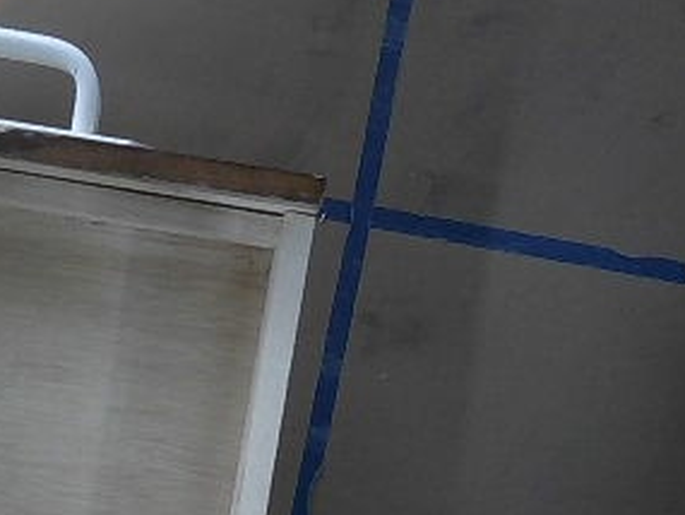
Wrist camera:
Distance from camera to pixel (x=109, y=309): does it exceed 40 inches? Answer in JSON.
Answer: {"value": false}
Guess how far pixel (x=265, y=239) is from the lens. Answer in inches. Answer in JSON.
Answer: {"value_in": 14.3}
The drawer at pixel (x=118, y=451): more than 8 inches from the lens or not? Answer in JSON.
Answer: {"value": true}
What's the depth to pixel (x=30, y=148), in inches? Answer in JSON.
Answer: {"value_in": 12.7}
what's the real distance pixel (x=647, y=270) to the drawer at pixel (x=118, y=451)
Answer in inches. Answer in JSON.
Answer: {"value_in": 10.3}
Pixel (x=130, y=3) from pixel (x=109, y=309), distance, in inches? Answer in JSON.
Answer: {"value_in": 6.7}
What's the extra depth of pixel (x=130, y=3) beyond pixel (x=90, y=354), in inches? Answer in JSON.
Answer: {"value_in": 4.3}
